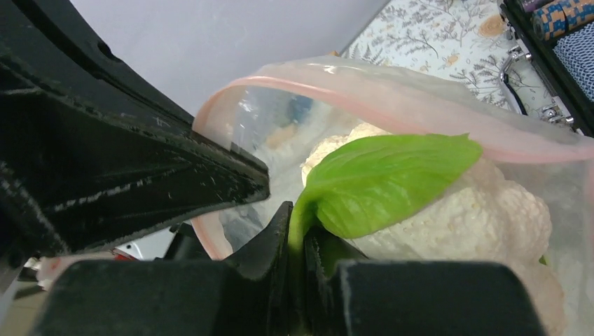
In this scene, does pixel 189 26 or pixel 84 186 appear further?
pixel 189 26

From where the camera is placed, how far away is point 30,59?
8.2cm

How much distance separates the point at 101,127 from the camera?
0.098 meters

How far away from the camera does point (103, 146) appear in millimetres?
103

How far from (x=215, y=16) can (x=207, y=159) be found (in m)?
0.552

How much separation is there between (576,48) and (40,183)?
0.440m

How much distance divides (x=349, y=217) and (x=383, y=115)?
0.038m

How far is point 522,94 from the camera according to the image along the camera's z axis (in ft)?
1.133

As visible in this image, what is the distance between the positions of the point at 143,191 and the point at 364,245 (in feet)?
0.281

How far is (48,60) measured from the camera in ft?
0.284

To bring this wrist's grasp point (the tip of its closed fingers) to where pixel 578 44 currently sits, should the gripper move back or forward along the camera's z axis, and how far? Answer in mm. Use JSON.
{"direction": "forward", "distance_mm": 156}

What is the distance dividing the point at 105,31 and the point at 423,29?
539mm

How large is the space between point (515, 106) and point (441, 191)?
33.3cm

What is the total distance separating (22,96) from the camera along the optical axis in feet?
0.278

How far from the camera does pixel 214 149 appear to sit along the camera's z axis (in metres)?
0.117

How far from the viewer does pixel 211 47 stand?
1.953 ft

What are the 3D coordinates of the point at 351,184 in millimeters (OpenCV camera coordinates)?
(15, 4, 90)

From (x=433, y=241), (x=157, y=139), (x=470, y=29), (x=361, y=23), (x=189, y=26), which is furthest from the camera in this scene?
(x=361, y=23)

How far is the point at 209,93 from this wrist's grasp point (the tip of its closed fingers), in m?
0.559

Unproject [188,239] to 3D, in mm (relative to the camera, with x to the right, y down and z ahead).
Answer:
(-148, 90, 403)

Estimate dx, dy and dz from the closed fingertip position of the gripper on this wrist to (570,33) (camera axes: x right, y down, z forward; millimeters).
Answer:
(288, -165, 169)

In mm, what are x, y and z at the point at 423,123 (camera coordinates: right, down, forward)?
(42, -16, 103)

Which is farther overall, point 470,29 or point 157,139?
point 470,29

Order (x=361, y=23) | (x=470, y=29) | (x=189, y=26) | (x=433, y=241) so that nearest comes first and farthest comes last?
(x=433, y=241), (x=470, y=29), (x=189, y=26), (x=361, y=23)

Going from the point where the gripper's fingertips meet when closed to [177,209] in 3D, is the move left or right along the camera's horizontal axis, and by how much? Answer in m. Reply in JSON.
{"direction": "left", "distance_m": 0.051}

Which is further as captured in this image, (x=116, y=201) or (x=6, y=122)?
(x=116, y=201)

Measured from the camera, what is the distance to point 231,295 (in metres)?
0.032
